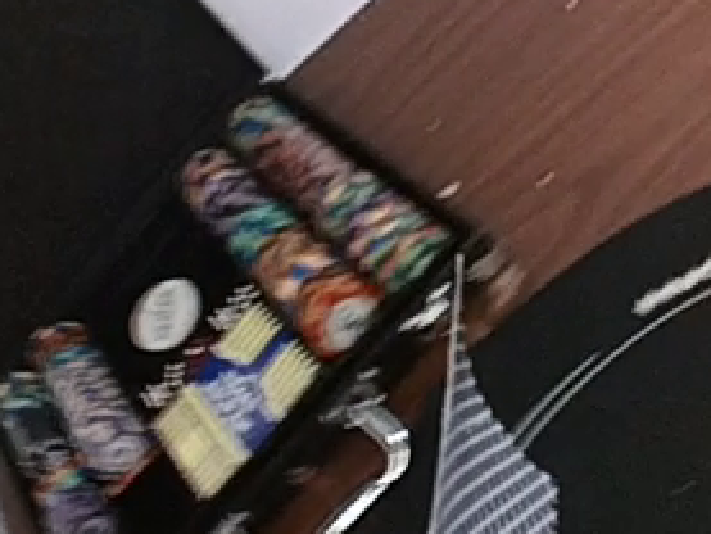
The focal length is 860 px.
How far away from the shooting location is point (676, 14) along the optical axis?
17.24 inches

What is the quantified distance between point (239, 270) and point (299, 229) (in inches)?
2.10

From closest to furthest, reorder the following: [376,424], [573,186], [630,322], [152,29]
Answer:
1. [630,322]
2. [376,424]
3. [573,186]
4. [152,29]

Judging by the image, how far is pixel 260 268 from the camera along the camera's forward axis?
0.455 metres

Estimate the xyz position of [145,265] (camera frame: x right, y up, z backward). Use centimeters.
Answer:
(-13.2, 0.0, -53.3)

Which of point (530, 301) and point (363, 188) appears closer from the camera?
point (530, 301)

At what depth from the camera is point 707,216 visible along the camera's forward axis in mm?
376

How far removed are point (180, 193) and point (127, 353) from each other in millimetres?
104

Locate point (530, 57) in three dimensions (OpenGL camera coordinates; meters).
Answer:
(0.100, 0.120, -0.478)

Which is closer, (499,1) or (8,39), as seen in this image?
(8,39)

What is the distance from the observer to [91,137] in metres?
0.500

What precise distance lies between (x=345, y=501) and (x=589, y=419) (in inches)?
4.85

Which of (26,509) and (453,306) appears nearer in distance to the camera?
(453,306)

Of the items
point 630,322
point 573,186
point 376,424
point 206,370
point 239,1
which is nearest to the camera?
point 630,322

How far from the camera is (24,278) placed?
0.518m

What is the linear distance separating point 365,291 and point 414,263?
3.0cm

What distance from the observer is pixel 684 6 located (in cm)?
43.7

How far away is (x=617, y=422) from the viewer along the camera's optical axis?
357mm

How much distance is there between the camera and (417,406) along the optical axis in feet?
1.347

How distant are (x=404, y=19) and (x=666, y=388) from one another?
0.306 m

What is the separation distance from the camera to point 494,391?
39.3cm

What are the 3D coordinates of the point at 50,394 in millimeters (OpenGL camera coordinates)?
(-186, -78, -501)

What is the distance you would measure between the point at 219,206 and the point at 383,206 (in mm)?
110
